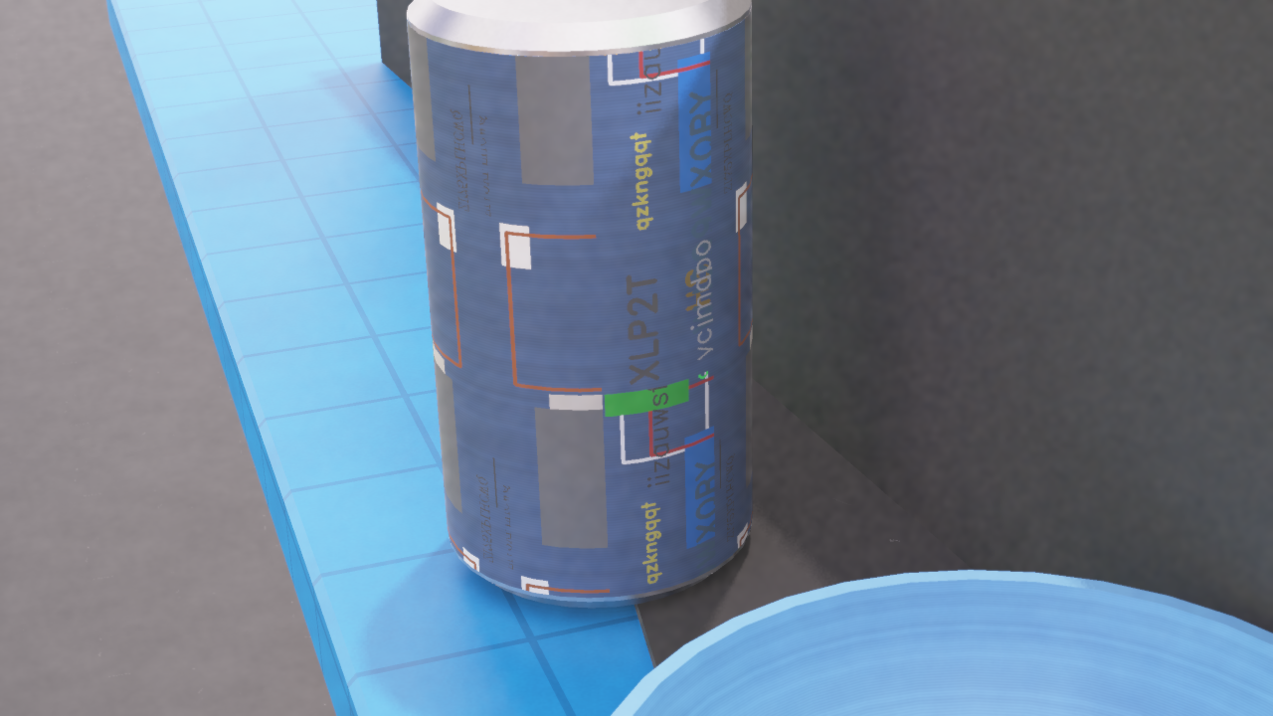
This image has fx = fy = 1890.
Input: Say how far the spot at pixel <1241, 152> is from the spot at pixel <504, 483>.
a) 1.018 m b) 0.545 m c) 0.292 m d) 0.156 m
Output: d
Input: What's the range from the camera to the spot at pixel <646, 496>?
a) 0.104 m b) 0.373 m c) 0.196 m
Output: b
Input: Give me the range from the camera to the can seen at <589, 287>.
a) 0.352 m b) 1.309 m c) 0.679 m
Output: a
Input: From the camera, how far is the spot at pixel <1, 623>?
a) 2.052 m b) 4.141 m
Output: a
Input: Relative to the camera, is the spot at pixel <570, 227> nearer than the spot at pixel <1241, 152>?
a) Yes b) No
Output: b
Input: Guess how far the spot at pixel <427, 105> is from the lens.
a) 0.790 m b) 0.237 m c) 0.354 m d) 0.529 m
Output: c
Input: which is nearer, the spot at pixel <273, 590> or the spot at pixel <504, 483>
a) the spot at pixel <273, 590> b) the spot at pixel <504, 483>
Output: b
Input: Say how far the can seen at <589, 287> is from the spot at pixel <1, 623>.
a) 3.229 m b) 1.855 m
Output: b
